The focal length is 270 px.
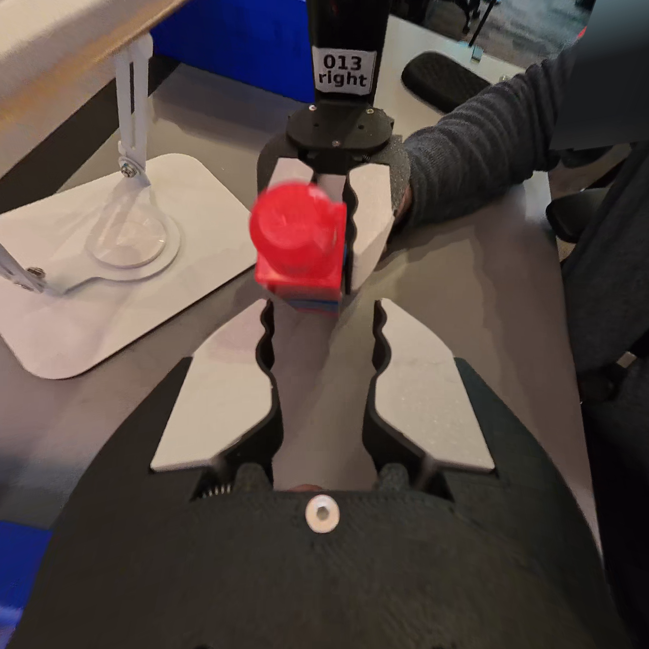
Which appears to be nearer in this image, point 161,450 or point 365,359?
point 161,450

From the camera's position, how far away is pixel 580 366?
11.82 inches

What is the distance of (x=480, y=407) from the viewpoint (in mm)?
74

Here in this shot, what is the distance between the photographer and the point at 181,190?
0.289m

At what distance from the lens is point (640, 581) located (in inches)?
10.61

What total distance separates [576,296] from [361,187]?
0.317 metres

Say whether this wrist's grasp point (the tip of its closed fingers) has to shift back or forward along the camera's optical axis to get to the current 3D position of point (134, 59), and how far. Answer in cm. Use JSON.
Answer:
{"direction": "forward", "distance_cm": 3.9}

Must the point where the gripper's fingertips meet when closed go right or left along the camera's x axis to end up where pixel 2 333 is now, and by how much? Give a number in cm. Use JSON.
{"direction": "left", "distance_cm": 24.5}

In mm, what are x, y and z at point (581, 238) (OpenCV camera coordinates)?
(319, -107, 338)

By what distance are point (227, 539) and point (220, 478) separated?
19mm

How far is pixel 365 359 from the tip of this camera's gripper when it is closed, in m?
0.133

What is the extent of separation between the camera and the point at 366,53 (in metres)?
0.164

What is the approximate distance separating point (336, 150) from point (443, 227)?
0.225 metres

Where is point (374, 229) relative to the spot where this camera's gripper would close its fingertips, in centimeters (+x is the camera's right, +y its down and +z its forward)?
(2.8, -4.3, 1.1)

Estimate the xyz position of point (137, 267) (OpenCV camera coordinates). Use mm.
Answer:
(-167, -51, 244)

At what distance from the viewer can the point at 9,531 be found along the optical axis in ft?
0.519

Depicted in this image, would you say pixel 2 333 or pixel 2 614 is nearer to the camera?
pixel 2 614

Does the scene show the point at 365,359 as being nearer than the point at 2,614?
No

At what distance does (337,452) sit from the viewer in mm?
226

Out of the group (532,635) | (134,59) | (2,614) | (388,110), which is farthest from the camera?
(388,110)

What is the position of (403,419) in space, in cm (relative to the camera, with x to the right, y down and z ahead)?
(2.0, 2.5, 7.0)

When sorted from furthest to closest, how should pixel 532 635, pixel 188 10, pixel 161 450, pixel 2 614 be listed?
pixel 188 10
pixel 2 614
pixel 161 450
pixel 532 635

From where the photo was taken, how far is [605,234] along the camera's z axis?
0.289 m

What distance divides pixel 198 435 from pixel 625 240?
0.397m

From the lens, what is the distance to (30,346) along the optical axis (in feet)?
0.682

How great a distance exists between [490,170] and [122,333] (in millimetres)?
415
